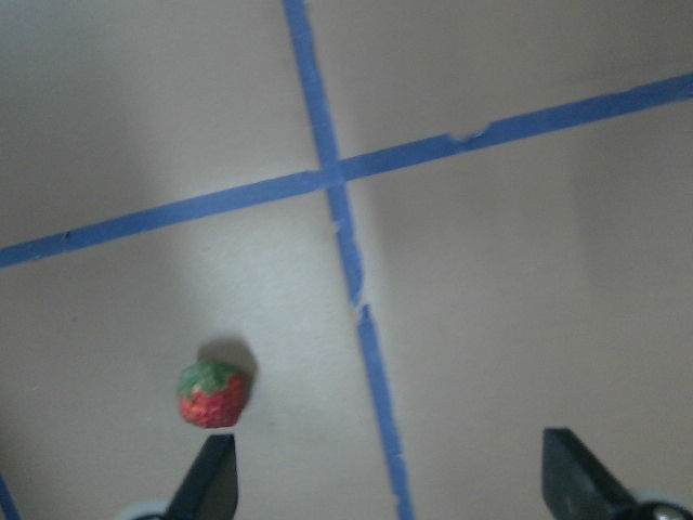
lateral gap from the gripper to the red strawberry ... 8 cm to the left
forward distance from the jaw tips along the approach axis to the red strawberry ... 8 cm
